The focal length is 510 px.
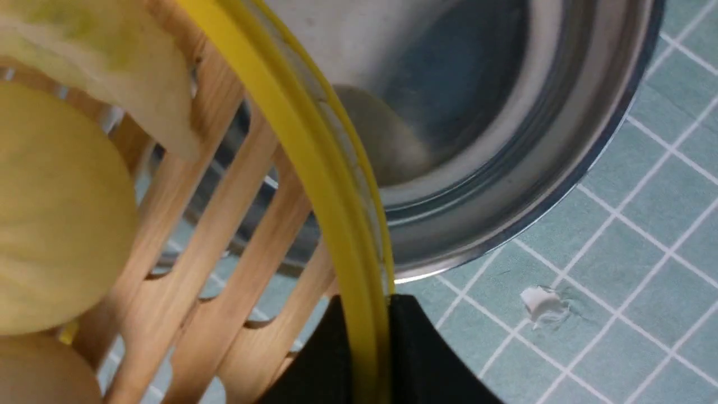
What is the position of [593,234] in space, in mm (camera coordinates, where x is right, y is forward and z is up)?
(139, 303, -16)

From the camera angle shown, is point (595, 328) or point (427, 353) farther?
point (595, 328)

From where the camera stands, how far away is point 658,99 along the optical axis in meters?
0.290

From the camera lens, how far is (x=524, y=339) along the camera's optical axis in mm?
316

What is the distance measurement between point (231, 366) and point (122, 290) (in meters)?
0.032

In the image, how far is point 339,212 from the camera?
0.272ft

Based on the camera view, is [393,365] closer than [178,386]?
Yes

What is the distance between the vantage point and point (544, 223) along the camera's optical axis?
30.7 centimetres

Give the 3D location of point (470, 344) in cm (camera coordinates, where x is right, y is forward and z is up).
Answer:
(7.0, 32.2, -8.7)

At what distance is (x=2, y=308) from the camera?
10.2 centimetres

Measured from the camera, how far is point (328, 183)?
8.0cm

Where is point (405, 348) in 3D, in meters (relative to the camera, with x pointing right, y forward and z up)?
(0.008, 0.092, -0.025)

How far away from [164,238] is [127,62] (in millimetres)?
41

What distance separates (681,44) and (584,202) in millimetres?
102

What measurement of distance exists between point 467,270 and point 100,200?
9.70 inches

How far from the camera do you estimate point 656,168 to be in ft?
0.963

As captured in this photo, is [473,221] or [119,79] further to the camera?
[473,221]

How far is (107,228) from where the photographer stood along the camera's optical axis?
11.1cm

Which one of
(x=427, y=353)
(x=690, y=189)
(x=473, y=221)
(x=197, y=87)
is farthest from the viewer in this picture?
(x=690, y=189)

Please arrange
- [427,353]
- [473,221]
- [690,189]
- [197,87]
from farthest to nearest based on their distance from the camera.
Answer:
1. [690,189]
2. [473,221]
3. [197,87]
4. [427,353]

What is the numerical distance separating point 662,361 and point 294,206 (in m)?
0.285

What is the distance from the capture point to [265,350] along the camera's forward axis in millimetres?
125

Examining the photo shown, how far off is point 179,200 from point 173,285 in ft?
0.067
